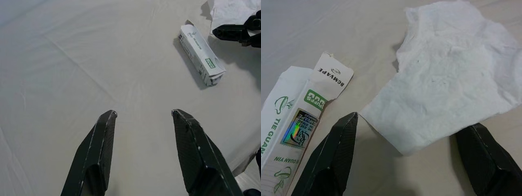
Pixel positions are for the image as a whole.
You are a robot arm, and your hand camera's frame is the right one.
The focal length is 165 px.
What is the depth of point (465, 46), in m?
0.12
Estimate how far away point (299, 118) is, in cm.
11.3
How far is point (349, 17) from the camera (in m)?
0.20
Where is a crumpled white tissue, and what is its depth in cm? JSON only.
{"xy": [452, 78], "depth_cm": 10.7}
